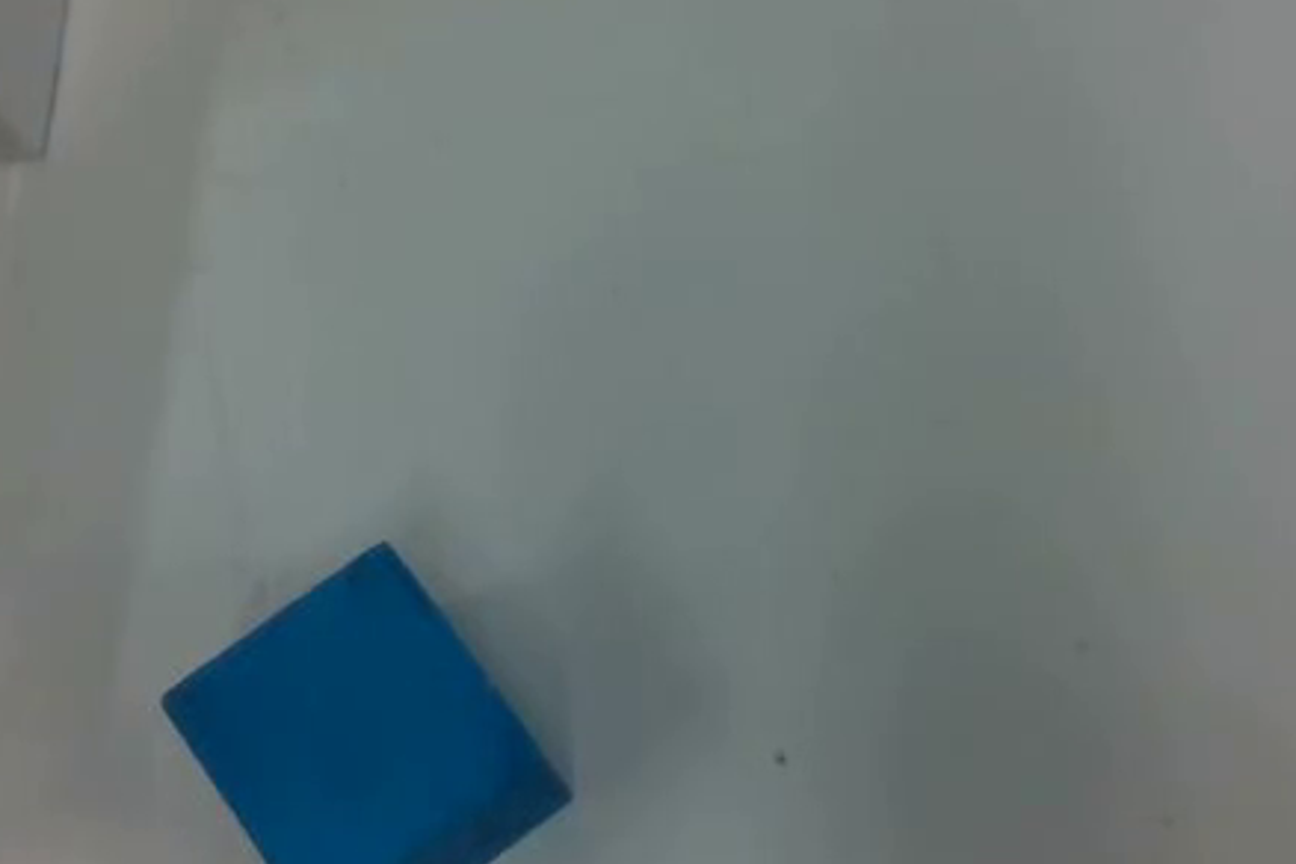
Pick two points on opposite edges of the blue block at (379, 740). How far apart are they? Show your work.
Actual span ~ 4.7 cm
Endpoints: (250, 832), (480, 670)
Span in the image = sqrt((480 - 250)**2 + (832 - 670)**2) = 281 px
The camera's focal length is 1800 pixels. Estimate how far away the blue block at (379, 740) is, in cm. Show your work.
Distance = focal length * actual span / span in the image = 1800 * 4.7 / 281 = 30.1 cm
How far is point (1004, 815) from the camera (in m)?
0.35
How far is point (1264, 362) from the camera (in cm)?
37.0
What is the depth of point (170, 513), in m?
0.38
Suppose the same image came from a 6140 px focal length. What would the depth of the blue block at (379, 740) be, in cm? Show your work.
Distance = focal length * actual span / span in the image = 6140 * 4.7 / 281 = 102.7 cm
